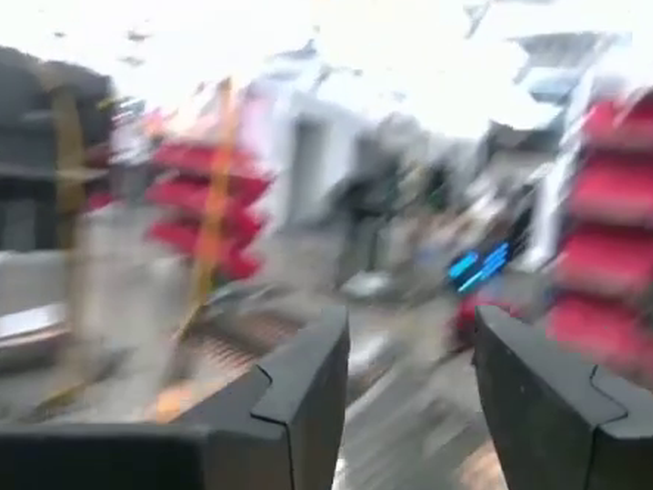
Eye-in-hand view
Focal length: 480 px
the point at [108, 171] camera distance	241cm
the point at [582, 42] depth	395cm
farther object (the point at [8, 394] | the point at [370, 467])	the point at [8, 394]
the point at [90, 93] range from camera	229cm
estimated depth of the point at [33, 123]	219cm
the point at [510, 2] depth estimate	391cm
